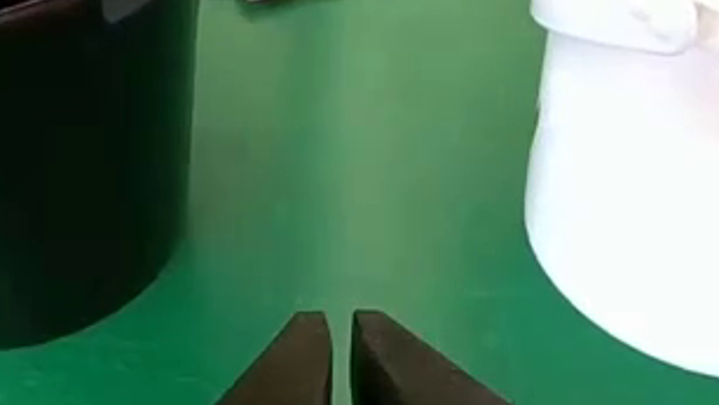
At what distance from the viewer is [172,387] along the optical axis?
8.24 inches

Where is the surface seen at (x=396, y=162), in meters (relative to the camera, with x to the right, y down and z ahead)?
(0.013, -0.014, 0.282)

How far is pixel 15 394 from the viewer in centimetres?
20.2

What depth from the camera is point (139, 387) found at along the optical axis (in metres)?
0.208

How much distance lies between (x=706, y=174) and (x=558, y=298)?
0.075m

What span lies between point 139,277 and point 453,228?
105mm

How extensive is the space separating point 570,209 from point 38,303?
0.499 feet

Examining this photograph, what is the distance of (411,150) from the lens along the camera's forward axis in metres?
0.287

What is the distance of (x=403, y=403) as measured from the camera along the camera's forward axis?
0.077m

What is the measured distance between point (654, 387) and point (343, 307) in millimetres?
92

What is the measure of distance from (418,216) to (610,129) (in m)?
0.085

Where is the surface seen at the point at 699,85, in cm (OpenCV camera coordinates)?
(7.0, -2.4, 16.6)

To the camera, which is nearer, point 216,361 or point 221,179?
point 216,361

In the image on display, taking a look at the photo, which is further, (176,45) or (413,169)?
(413,169)

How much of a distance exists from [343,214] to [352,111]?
0.056m

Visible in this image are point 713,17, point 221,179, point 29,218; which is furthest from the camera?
point 221,179

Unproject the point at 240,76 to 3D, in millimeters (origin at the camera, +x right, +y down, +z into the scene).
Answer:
(-50, -52, 311)

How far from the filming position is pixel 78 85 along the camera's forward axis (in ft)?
0.515

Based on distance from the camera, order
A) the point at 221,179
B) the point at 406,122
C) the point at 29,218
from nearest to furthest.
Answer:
the point at 29,218, the point at 221,179, the point at 406,122

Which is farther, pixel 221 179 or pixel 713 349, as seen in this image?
pixel 221 179

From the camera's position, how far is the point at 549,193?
0.233 meters

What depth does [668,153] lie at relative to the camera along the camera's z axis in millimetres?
182

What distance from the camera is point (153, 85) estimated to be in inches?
7.04
